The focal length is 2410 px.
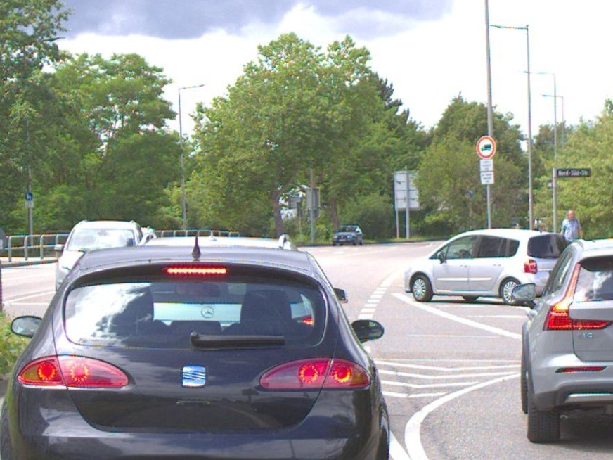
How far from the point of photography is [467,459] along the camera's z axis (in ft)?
54.0

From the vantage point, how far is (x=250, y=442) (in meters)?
10.1

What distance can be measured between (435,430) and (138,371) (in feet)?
28.8

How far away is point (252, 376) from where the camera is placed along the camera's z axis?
400 inches

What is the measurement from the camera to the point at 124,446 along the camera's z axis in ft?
33.6

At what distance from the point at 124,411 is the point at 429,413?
10497 mm

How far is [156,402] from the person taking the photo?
33.3 ft

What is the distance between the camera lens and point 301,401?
1016cm

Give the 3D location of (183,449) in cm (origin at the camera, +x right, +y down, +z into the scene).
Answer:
(-52, 92, 1017)

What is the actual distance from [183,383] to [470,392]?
44.4 feet

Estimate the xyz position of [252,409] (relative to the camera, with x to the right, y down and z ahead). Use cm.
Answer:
(-23, 75, 1016)

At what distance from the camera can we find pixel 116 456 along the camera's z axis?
10.1m

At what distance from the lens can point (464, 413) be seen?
20.5m

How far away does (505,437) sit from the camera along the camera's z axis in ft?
60.2

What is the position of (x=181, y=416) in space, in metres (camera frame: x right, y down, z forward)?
(-0.52, 0.78, 10.07)
